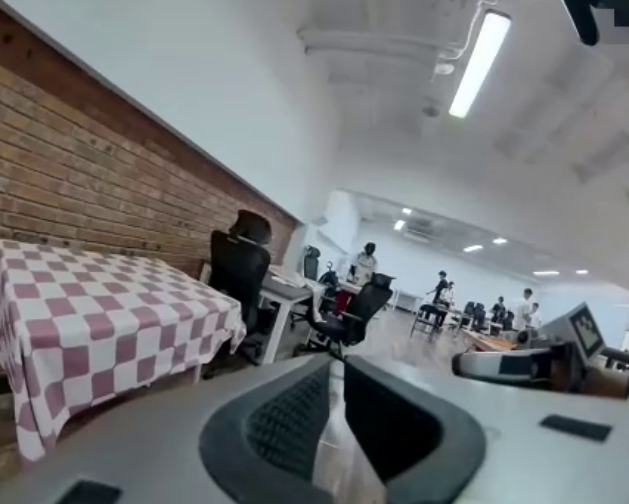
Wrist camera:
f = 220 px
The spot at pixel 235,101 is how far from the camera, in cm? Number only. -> 124.5
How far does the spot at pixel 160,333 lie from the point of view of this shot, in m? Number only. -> 0.568
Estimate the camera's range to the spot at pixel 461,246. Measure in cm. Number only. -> 444.5
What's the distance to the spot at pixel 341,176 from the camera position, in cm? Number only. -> 318.7
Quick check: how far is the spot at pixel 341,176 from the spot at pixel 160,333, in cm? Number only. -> 307.0
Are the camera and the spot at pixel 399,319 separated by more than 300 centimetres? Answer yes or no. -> Yes.
